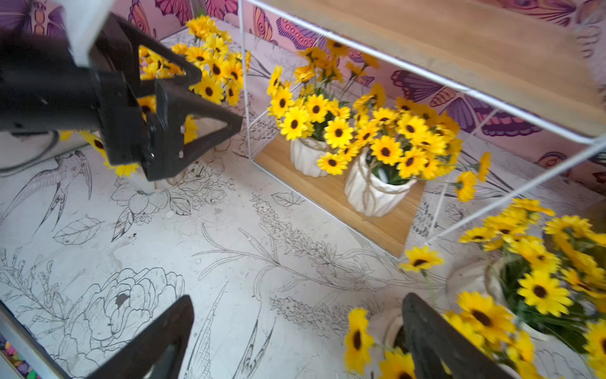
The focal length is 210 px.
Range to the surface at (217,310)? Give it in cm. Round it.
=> The depth is 28 centimeters.
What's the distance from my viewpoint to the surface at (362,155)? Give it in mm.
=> It's about 312 millimeters away.
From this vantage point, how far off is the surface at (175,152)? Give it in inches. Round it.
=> It's about 6 inches away.
